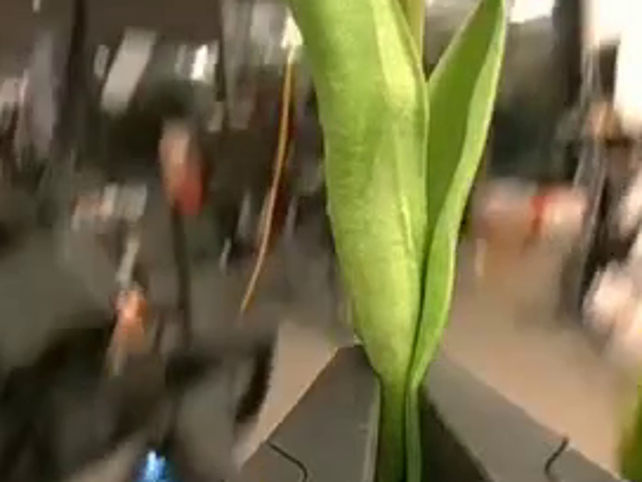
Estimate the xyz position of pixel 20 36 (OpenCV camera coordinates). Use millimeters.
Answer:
(-1516, -1029, 3900)

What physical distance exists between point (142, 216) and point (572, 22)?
2.556 metres

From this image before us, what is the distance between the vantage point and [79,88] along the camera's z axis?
12.989 feet

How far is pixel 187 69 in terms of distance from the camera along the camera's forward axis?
4014 mm

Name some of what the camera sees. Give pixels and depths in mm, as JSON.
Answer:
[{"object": "long leaf", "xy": [341, 100], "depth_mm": 97}]

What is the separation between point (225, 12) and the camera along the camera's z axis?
4.042 m

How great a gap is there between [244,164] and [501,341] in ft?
5.210

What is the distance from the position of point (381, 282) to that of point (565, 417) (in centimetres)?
278.6

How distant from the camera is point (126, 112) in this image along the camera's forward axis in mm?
3990

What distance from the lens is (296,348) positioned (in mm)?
3706

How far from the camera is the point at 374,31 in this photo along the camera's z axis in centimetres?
9.7

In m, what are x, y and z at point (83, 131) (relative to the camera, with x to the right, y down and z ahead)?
(-1.217, -0.563, 3.973)

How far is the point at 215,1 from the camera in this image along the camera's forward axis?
4039 mm

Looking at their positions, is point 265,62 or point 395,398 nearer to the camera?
point 395,398

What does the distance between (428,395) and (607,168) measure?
4.408 meters

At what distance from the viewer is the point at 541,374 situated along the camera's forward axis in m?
3.098
